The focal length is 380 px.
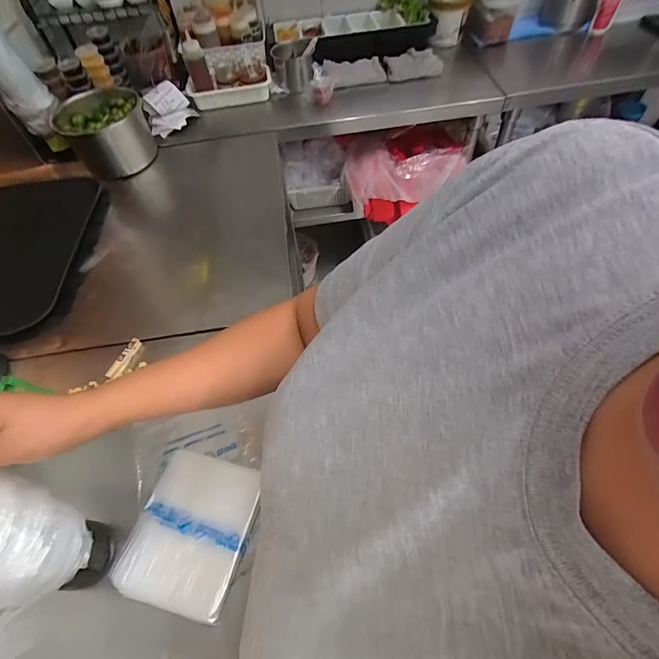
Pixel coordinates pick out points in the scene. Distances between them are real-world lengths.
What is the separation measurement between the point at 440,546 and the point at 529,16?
5.015 feet

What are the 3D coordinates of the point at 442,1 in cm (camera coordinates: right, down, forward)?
(34.2, -99.5, 115.8)

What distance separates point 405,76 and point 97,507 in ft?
4.405

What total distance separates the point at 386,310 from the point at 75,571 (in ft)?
1.302

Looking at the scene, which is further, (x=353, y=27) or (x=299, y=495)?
(x=353, y=27)

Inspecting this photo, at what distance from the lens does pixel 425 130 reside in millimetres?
1183

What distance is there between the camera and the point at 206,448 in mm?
528

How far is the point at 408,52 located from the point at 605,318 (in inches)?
50.63

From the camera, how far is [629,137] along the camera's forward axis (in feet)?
0.606

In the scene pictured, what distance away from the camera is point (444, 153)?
1122mm

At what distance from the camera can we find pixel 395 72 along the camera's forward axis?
3.641 feet

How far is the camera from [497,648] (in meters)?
0.140

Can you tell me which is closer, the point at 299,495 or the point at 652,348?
the point at 652,348

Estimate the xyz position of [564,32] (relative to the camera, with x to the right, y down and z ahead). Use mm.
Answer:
(708, -891, 1148)

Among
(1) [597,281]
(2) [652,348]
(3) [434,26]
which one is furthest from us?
(3) [434,26]

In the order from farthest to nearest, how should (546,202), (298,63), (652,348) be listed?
(298,63) → (546,202) → (652,348)

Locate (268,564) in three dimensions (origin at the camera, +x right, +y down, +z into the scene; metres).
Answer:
(-0.036, 0.138, 0.223)

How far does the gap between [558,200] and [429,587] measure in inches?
7.59

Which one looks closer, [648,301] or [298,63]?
[648,301]

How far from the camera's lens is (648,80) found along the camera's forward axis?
3.536 feet

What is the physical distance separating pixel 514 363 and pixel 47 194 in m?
1.089

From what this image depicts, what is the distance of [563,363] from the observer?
0.529 feet

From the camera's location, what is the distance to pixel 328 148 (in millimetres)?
1159
